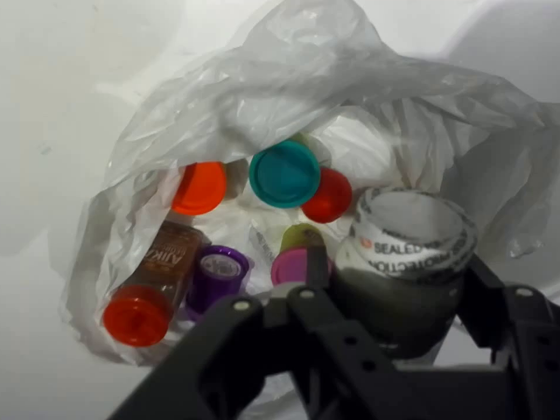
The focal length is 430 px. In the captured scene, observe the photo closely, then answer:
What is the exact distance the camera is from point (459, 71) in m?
0.263

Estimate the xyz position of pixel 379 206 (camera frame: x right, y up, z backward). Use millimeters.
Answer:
(33, 1, -141)

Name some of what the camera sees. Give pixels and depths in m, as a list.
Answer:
- small jar [412,248]: 0.123 m
- teal-lidded cup [284,174]: 0.306 m
- red-lidded spice bottle [137,314]: 0.296 m
- pink-lidded cup [290,266]: 0.341 m

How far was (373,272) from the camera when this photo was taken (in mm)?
130

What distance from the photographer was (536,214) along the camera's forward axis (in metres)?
0.279

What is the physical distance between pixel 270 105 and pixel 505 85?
5.92 inches

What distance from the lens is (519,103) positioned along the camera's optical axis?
267mm

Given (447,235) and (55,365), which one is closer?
(447,235)

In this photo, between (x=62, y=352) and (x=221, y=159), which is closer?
(x=221, y=159)

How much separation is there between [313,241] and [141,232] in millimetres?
131

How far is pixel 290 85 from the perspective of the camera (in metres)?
0.258

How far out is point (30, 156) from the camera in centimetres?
36.6

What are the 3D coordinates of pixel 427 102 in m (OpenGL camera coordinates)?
(0.112, 0.081, -0.318)

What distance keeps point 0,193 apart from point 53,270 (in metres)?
0.084

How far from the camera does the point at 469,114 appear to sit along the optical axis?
11.47 inches

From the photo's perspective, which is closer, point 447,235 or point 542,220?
point 447,235

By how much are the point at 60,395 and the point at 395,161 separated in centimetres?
44.9

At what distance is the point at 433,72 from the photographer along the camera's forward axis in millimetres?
262
